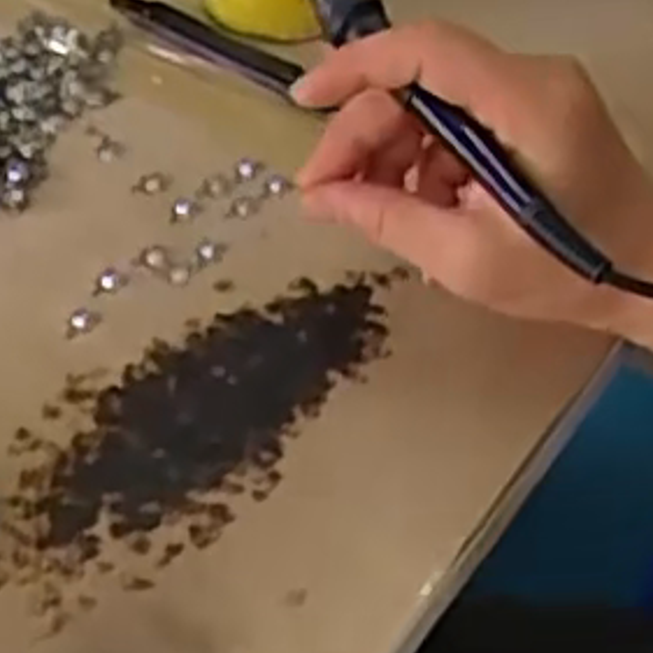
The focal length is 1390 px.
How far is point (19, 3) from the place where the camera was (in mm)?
692

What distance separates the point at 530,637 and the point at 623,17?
313 mm

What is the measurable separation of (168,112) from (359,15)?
16.7 centimetres

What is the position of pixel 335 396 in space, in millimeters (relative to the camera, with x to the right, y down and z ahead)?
(3, 26, 516)

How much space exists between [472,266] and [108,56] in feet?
0.840

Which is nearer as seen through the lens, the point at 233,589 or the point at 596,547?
the point at 233,589

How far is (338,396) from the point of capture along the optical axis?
516 mm

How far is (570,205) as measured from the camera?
464 millimetres

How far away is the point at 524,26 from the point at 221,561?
0.980ft

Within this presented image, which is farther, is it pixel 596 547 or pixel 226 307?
pixel 596 547

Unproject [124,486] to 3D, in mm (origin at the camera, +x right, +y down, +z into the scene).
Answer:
(-73, 58, 498)

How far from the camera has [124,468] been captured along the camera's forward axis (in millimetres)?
504

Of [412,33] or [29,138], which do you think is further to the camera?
[29,138]

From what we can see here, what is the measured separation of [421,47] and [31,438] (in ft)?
0.661

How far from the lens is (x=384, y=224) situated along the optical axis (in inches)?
19.18

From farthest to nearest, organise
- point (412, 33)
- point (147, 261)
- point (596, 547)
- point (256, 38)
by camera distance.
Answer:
point (596, 547) → point (256, 38) → point (147, 261) → point (412, 33)

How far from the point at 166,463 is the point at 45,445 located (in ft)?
0.155

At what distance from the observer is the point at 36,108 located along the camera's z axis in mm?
635

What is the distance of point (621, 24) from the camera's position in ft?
2.097

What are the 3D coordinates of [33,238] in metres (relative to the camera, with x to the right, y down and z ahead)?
(-0.121, -0.036, 0.585)

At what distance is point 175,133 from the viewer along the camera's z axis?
616 mm

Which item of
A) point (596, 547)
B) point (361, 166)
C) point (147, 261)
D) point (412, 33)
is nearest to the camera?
point (412, 33)

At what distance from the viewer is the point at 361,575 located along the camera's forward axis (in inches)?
18.60
